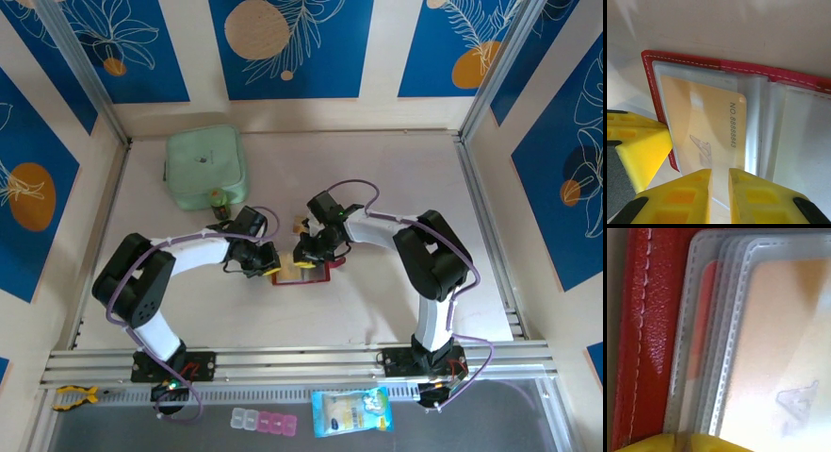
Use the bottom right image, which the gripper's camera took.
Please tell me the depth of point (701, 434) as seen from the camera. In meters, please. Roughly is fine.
Depth: 0.09m.
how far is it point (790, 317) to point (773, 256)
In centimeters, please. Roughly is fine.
~2cm
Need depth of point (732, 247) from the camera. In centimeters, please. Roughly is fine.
The depth is 8cm.
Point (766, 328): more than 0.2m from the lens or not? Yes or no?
No
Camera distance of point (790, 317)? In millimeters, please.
Approximately 93mm.
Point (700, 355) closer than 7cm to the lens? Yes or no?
No
